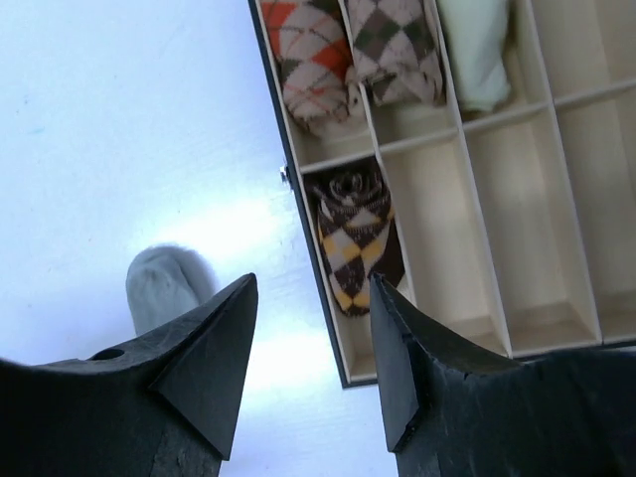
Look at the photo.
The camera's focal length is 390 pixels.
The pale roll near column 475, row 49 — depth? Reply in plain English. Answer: The distance between the lens and the pale roll near column 475, row 49 is 10.5 in.
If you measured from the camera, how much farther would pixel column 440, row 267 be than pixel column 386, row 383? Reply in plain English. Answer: Compared with pixel column 386, row 383, pixel column 440, row 267 is farther from the lens by 8.2 in.
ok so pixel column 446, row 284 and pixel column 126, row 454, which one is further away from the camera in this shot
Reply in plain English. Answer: When pixel column 446, row 284 and pixel column 126, row 454 are compared by camera distance, the farther is pixel column 446, row 284.
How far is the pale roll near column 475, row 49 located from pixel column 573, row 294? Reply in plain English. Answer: distance from the pale roll near column 475, row 49 to pixel column 573, row 294 is roughly 7.4 in
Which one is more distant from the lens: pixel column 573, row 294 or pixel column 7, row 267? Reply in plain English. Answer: Ranking pixel column 573, row 294 and pixel column 7, row 267 by depth, the farther comes out as pixel column 7, row 267.
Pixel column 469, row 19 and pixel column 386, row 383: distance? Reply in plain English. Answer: The direct distance between pixel column 469, row 19 and pixel column 386, row 383 works out to 10.2 in.
